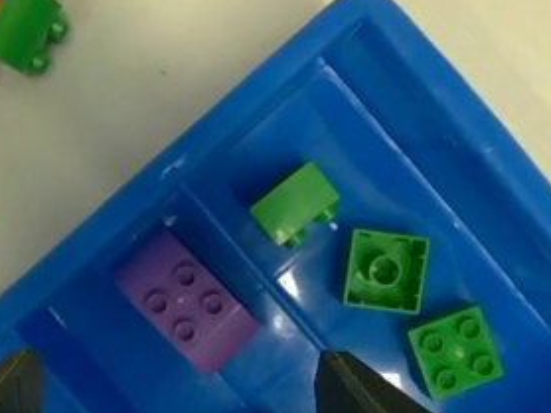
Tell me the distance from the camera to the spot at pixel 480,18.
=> Roughly 34.9 centimeters
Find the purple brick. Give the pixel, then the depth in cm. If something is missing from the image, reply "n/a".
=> 188,295, 31.5 centimeters
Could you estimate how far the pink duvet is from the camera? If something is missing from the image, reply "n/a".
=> n/a
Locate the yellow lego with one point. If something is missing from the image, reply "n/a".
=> n/a
